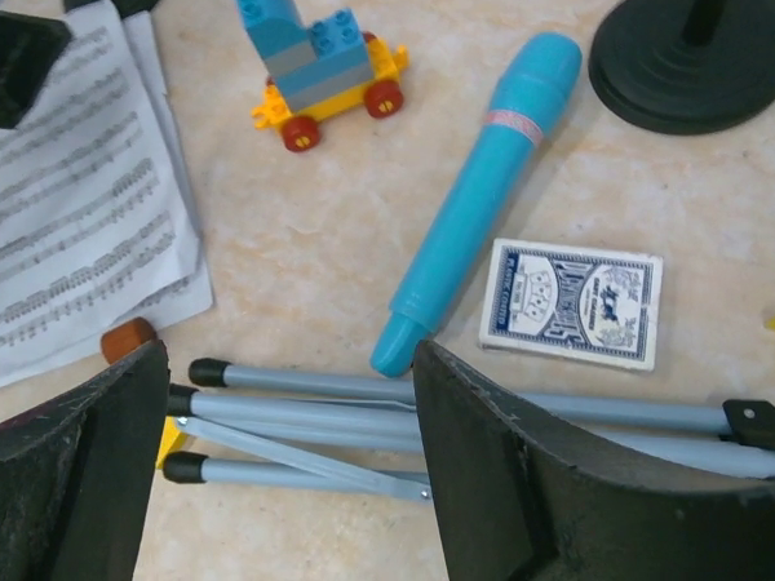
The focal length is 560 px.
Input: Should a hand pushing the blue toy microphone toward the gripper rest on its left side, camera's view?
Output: no
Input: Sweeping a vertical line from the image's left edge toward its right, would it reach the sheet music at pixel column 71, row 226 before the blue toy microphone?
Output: yes
